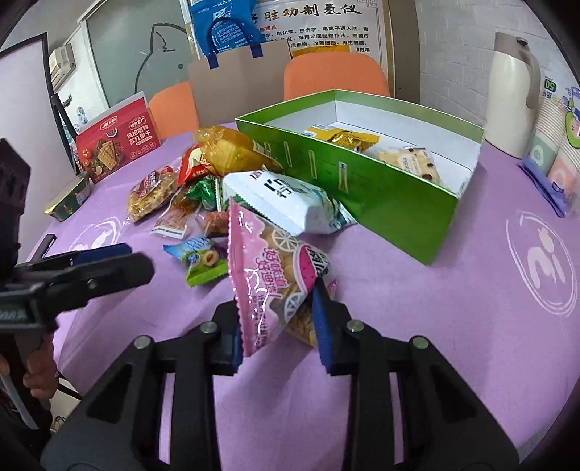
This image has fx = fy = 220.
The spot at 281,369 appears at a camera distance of 0.11 m.
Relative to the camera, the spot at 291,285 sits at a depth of 0.10 m.
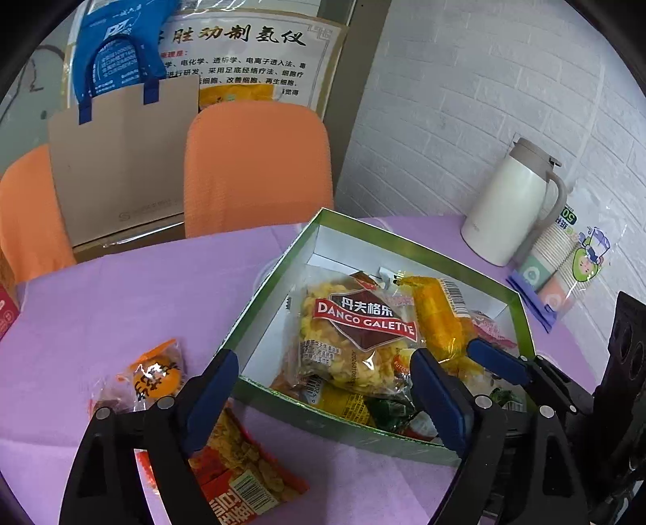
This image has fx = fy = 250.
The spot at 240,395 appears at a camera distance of 0.16 m.
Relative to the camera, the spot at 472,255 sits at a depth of 0.41 m.
